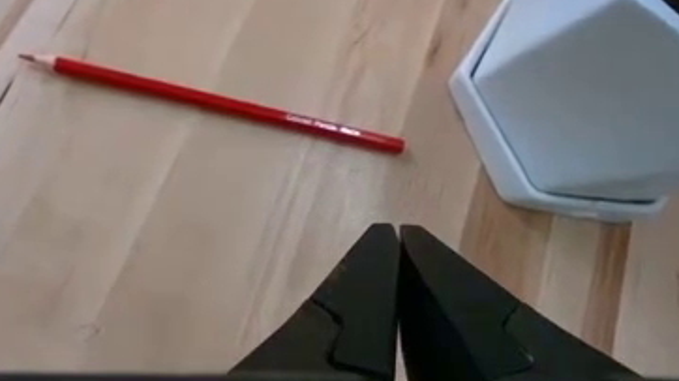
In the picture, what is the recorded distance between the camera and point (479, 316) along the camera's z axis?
0.072 metres

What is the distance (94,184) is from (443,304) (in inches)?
8.28

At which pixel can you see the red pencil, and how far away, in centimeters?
(209,104), 27.3 centimeters

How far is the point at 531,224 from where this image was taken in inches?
11.75

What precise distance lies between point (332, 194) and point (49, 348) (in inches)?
5.04

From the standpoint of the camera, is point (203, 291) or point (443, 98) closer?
point (203, 291)

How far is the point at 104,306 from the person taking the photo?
0.241 meters

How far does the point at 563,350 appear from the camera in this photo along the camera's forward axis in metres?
0.065

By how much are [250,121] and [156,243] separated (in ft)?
0.223

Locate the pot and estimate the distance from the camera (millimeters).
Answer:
(648, 89), 195 millimeters

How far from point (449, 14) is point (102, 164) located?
0.629 ft

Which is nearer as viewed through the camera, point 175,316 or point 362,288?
point 362,288

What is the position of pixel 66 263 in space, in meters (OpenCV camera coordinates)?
(-0.107, 0.028, 0.242)

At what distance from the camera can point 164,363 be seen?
240 millimetres

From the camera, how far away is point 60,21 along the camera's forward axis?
26.8cm

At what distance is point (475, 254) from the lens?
0.286m

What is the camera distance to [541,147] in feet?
0.864

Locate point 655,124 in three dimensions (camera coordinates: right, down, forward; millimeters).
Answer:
(108, -23, 204)

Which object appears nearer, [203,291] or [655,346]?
[203,291]
